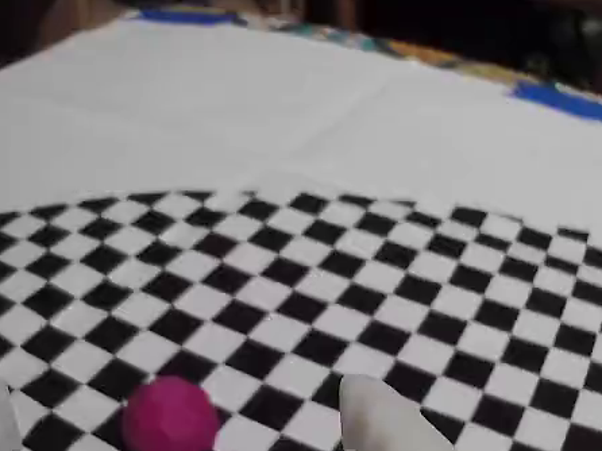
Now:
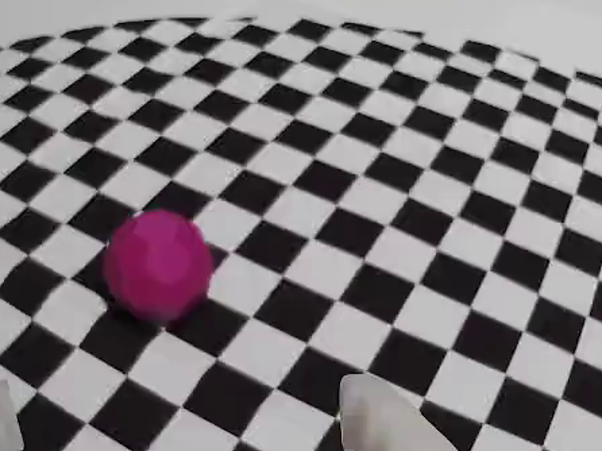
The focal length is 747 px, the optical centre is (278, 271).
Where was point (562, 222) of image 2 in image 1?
[538, 373]
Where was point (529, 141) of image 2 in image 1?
[510, 300]
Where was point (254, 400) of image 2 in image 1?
out of view
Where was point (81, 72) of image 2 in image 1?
[97, 242]
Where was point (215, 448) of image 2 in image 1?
out of view
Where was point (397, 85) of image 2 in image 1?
[389, 255]
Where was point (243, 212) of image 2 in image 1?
[246, 377]
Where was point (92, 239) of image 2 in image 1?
[110, 399]
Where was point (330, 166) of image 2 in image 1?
[325, 334]
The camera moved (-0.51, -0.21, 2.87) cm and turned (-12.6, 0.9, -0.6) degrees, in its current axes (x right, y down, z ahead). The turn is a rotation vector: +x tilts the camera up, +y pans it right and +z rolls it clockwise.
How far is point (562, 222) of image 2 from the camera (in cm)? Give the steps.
Same point in image 1: (538, 373)
Lens distortion: too large to triangulate
Depth ≈ 27.2 cm
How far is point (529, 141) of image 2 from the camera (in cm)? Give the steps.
Same point in image 1: (510, 300)
Lens distortion: too large to triangulate
Depth ≈ 30.4 cm
